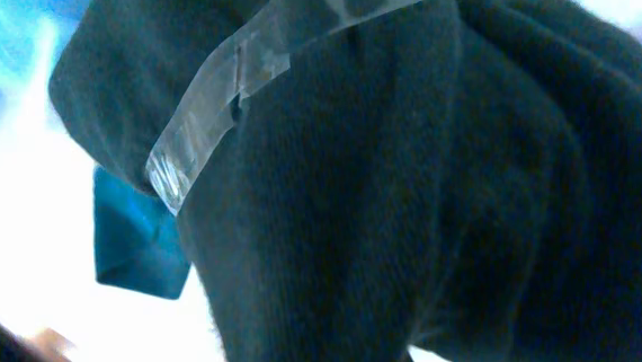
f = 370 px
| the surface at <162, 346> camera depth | 360mm |
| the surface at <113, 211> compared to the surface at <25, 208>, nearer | the surface at <113, 211> |
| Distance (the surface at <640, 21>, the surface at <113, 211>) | 394mm |
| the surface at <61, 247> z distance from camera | 387mm |
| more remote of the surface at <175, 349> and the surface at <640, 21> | the surface at <175, 349> |
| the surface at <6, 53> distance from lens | 385mm |
